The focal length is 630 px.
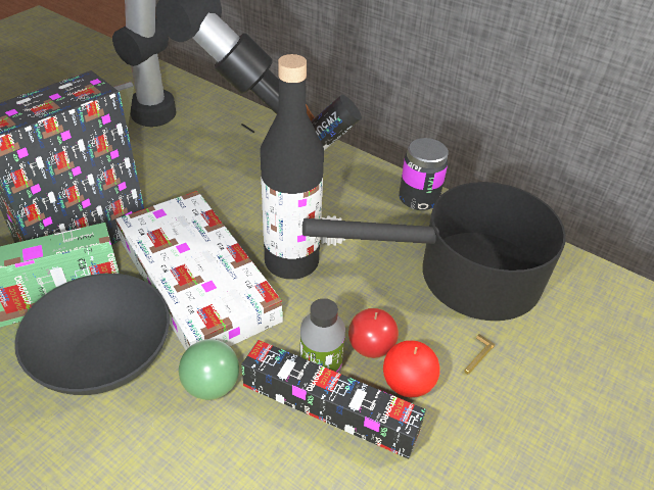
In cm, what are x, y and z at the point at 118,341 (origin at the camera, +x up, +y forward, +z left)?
(-11.7, 76.5, 25.2)

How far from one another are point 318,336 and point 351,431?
11.1cm

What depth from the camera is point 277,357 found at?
0.708 meters

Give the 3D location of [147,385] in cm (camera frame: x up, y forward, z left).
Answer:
(-16.1, 72.8, 20.6)

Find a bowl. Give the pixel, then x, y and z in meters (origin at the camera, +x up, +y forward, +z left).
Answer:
(92, 334), at (-0.109, 0.771, 0.285)

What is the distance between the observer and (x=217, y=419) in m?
0.701

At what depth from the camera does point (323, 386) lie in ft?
2.244

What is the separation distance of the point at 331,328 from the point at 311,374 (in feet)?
0.190

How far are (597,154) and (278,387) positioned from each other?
731mm

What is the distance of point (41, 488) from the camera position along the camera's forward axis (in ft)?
2.092

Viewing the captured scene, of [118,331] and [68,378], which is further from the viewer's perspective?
[118,331]

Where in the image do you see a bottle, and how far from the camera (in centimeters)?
(323,335), 68.2 centimeters

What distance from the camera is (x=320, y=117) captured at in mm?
912

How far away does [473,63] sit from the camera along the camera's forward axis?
3.753 ft

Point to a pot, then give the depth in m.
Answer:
[481,238], 0.922 m

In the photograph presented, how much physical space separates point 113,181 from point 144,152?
225mm

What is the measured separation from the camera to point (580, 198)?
1168 millimetres

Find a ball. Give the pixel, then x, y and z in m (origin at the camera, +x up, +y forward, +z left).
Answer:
[208, 370], at (-0.133, 0.675, 0.126)

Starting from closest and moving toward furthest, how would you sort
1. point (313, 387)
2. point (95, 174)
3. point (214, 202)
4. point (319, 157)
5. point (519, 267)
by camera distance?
1. point (313, 387)
2. point (319, 157)
3. point (95, 174)
4. point (519, 267)
5. point (214, 202)

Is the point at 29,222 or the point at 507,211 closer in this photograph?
the point at 29,222

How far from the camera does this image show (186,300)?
0.764 m
